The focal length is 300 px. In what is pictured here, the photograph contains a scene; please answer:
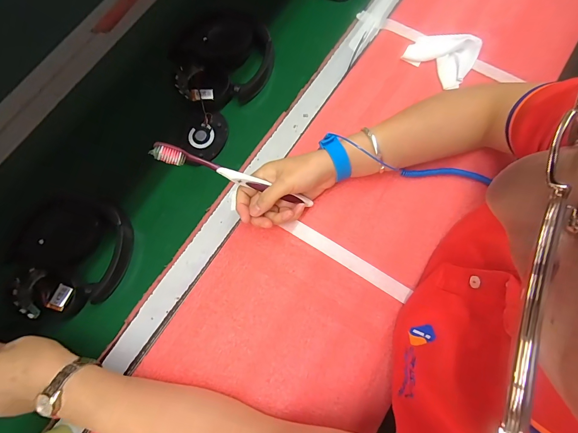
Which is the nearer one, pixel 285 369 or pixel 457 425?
pixel 457 425

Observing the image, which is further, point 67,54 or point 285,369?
point 67,54

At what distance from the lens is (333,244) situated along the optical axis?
0.385 m

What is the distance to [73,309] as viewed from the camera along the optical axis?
1.283 ft

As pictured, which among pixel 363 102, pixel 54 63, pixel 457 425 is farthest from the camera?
pixel 54 63

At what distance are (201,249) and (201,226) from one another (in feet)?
0.106

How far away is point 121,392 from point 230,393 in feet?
0.370

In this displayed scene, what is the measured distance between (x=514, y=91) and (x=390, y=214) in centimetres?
19.4

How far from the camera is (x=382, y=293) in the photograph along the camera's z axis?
14.29 inches

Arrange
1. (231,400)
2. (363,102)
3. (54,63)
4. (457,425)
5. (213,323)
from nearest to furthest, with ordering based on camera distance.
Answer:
(457,425)
(231,400)
(213,323)
(363,102)
(54,63)

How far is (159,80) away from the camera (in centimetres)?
73.4

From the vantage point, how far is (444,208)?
0.385 meters

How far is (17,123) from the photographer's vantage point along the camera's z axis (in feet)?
1.621

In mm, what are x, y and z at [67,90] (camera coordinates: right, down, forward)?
(-352, -201, 507)

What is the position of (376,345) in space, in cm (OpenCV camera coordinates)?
(10.4, 15.3, 34.8)

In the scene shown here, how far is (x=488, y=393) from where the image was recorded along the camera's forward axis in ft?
0.661

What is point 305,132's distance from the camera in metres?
0.435

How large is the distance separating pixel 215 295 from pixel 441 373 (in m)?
0.260

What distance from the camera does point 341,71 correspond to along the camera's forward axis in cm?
46.2

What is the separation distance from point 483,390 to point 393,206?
23.2 cm

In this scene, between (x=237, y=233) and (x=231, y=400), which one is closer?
(x=231, y=400)

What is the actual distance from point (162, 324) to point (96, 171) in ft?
1.840

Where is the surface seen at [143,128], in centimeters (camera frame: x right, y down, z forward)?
(-36.5, -22.1, 78.6)
